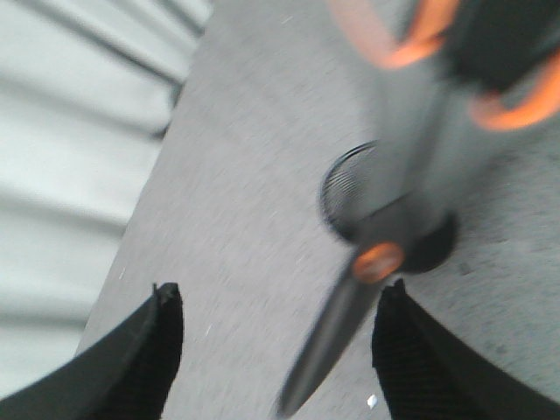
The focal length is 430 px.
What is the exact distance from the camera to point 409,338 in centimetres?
9.0

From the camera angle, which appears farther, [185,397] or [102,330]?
[102,330]

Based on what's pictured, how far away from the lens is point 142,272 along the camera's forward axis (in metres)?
0.549

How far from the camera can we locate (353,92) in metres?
0.485

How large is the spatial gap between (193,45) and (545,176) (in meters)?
0.535

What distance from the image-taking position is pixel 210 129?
1.907 feet

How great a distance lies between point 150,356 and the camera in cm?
8.6

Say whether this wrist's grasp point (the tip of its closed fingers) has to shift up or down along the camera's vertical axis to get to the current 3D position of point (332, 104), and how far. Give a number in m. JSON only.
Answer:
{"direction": "up", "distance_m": 0.134}

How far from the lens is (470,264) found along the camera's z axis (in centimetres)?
35.9

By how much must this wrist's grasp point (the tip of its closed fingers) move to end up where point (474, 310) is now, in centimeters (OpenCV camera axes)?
(15.4, 6.0, 22.9)

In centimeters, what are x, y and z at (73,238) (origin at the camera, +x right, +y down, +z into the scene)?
(-25.9, 5.8, 54.5)

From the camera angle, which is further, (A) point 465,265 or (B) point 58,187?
(B) point 58,187

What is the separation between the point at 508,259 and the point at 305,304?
0.182m

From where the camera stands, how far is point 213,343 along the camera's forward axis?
458 millimetres

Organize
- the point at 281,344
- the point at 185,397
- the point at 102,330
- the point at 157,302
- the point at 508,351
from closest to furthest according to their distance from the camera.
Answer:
the point at 157,302 < the point at 508,351 < the point at 281,344 < the point at 185,397 < the point at 102,330

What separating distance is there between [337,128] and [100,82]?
33.1cm

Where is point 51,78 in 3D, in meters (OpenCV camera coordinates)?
(-0.280, -0.139, 0.530)

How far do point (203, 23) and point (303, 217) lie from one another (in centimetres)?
41.5

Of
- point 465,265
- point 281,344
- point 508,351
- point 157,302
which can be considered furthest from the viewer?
point 281,344

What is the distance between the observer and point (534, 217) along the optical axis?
13.73 inches

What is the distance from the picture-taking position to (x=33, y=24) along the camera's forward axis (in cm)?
50.3

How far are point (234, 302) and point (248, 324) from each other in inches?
1.17

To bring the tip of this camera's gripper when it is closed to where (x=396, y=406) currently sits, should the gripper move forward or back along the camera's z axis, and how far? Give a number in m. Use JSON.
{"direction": "back", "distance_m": 0.019}

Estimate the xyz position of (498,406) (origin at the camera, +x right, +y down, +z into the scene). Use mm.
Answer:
(32, 32, 65)

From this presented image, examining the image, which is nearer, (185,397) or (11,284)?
(185,397)

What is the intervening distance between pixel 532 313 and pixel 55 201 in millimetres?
516

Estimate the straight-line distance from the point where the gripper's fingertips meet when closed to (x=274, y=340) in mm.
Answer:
327
